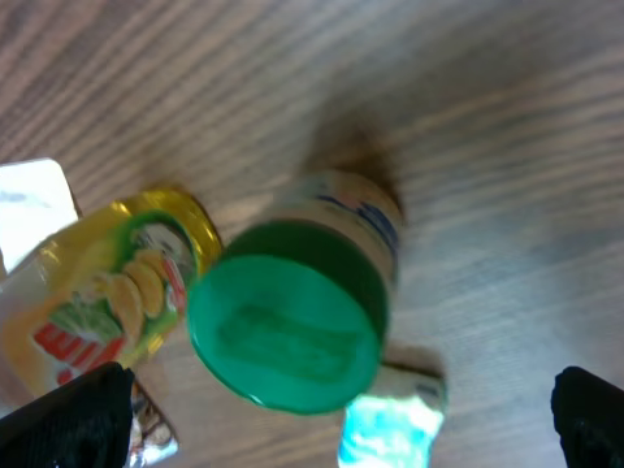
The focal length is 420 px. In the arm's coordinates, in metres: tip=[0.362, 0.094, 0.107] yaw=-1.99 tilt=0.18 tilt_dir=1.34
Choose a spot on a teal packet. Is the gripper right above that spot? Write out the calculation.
Teal packet: at (395, 415)
Going straight down, the gripper lands at: (377, 282)
Error right in the image ≈ 0.007 m
Error up in the image ≈ -0.111 m
Image right, in the arm's axes = (cos(yaw), sin(yaw)) = (cos(-1.99), sin(-1.99)) = (-0.407, -0.913)
Image up, in the arm's axes = (-sin(yaw), cos(yaw)) = (0.913, -0.407)
Move = error right × image right + error up × image up = 0.007 × (-0.407, -0.913) + (-0.111) × (0.913, -0.407) = (-0.104, 0.039) m
Goal = tip + move = (0.362, 0.094) + (-0.104, 0.039) = (0.258, 0.133) m
Distance to move = √((-0.104)² + 0.039²) = 0.111 m
Lined up (within 0.02 m)? 0.111 ≥ 0.02, so no
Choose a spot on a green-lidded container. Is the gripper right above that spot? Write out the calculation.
Green-lidded container: at (291, 299)
Going straight down, the gripper lands at: (377, 282)
Error right in the image ≈ -0.025 m
Error up in the image ≈ -0.001 m
Image right, in the arm's axes = (cos(yaw), sin(yaw)) = (cos(-1.99), sin(-1.99)) = (-0.407, -0.913)
Image up, in the arm's axes = (-sin(yaw), cos(yaw)) = (0.913, -0.407)
Move = error right × image right + error up × image up = -0.025 × (-0.407, -0.913) + (-0.001) × (0.913, -0.407) = (0.009, 0.023) m
Goal = tip + move = (0.362, 0.094) + (0.009, 0.023) = (0.371, 0.117) m
Distance to move = √(0.009² + 0.023²) = 0.025 m
Lined up (within 0.02 m)? 0.025 ≥ 0.02, so no
